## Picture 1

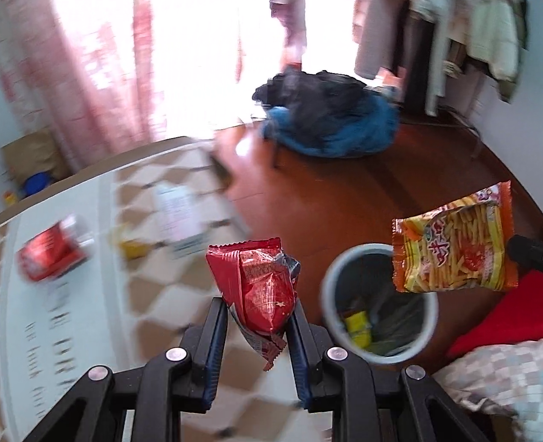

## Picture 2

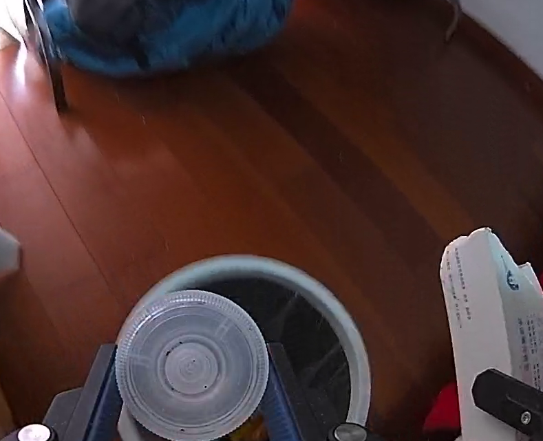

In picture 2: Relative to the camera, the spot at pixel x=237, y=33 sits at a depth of eighty-six centimetres.
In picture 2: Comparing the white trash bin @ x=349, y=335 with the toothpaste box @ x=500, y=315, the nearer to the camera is the toothpaste box.
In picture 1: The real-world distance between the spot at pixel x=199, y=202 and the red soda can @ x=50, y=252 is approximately twenty-two centimetres.
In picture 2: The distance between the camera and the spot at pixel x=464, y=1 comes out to one hundred forty-one centimetres.
